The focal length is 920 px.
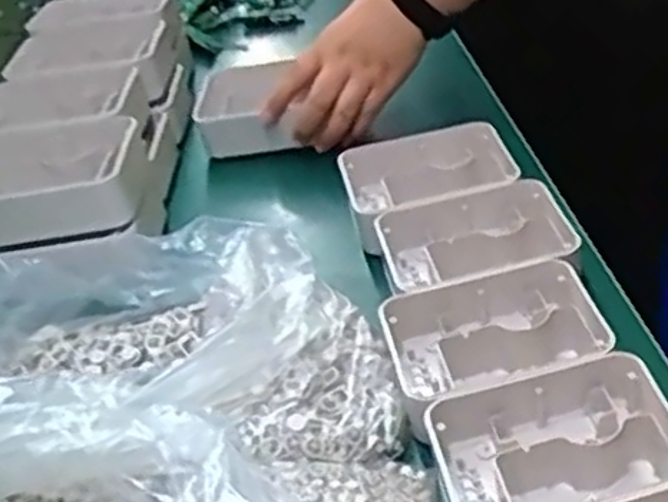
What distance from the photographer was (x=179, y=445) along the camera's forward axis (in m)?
0.454

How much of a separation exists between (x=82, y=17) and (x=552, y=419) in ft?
1.993

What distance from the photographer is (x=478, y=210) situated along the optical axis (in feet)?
2.145

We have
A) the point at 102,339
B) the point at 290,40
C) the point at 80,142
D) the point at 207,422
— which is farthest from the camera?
the point at 290,40

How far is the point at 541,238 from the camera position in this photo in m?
0.608

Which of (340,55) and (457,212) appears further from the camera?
(340,55)

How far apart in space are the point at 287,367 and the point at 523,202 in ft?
0.734

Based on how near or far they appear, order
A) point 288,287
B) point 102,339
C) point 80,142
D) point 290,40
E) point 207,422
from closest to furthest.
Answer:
point 207,422
point 288,287
point 102,339
point 80,142
point 290,40

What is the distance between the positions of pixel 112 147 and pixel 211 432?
321 millimetres

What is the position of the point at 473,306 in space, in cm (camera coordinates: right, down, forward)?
(9.0, 3.5, 58.4)

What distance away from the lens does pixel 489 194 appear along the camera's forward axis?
0.654 metres

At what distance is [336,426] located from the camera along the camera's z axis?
510 mm

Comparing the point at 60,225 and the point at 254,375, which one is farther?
the point at 60,225

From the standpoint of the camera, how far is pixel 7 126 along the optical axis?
2.435ft

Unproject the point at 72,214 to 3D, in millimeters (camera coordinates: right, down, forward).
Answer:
(-175, -24, 666)

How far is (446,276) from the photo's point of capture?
2.022 ft

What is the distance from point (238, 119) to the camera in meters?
0.794

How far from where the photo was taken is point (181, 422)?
0.464 meters

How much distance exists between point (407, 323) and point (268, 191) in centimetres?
23.8

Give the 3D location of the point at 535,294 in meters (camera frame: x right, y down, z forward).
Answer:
(0.128, 0.028, 0.576)

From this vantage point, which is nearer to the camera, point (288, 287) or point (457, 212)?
point (288, 287)

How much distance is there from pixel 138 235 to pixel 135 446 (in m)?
0.251

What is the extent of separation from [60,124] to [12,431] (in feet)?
1.159
